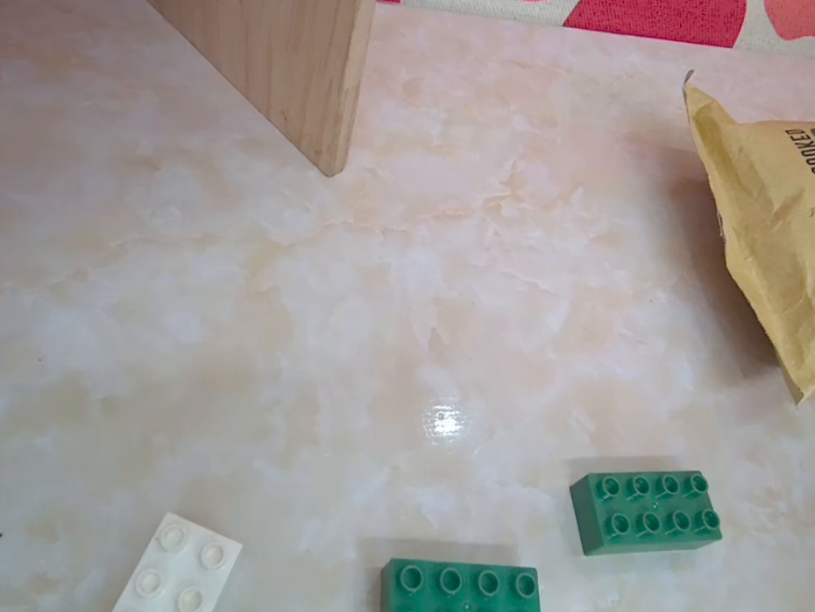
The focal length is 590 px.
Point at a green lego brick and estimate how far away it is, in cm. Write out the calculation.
Location: (453, 609)
Endpoints: (382, 605), (539, 610)
Size in the image = √((539 - 382)² + (610 - 605)²) = 157 px
Real size ≈ 6.5 cm
Distance = focal length · real size / size in the image = 590 · 6.5 / 157 = 24.4 cm
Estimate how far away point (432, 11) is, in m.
0.458
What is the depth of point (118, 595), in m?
0.225
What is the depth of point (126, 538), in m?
0.235
